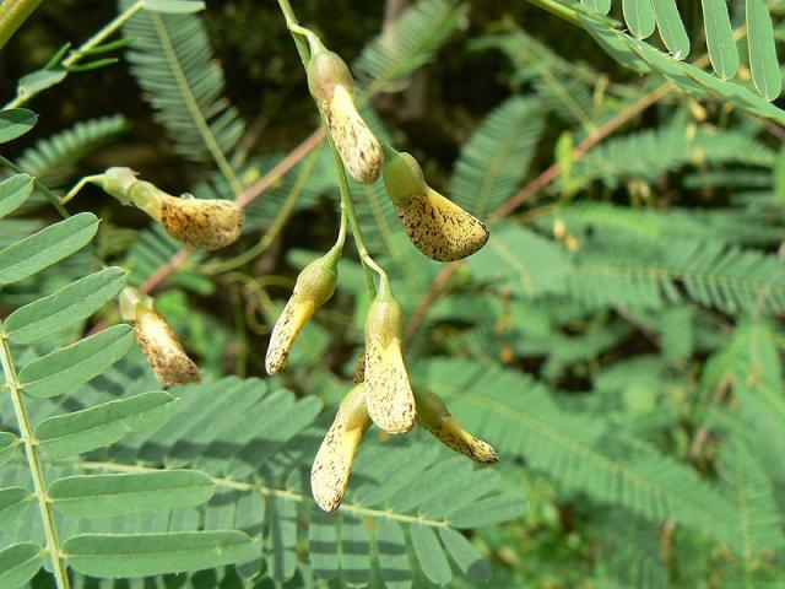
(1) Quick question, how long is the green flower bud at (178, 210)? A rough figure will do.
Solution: 20 millimeters
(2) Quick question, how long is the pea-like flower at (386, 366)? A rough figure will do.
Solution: 17 millimeters
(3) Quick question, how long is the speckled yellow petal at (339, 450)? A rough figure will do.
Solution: 15 millimeters
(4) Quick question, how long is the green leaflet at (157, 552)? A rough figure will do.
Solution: 21 millimeters
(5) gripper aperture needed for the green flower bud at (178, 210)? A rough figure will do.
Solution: 5 millimeters
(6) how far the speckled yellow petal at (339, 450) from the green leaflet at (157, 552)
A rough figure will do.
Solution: 23 millimeters
